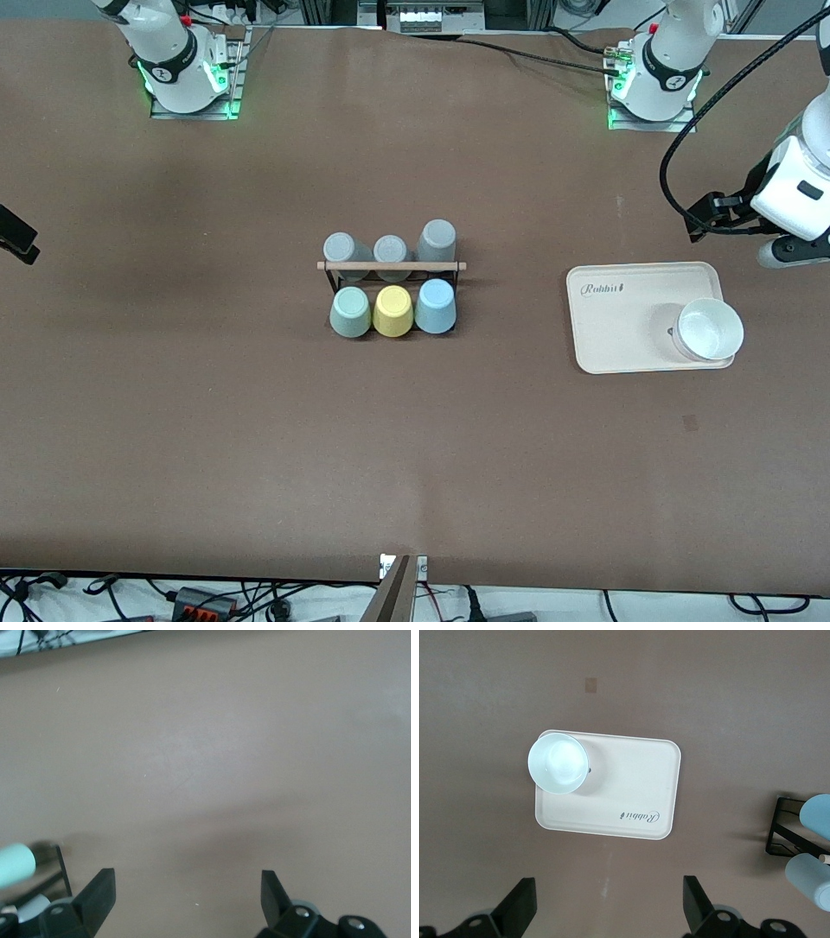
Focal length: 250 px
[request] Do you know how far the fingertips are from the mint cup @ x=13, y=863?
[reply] 0.448 meters
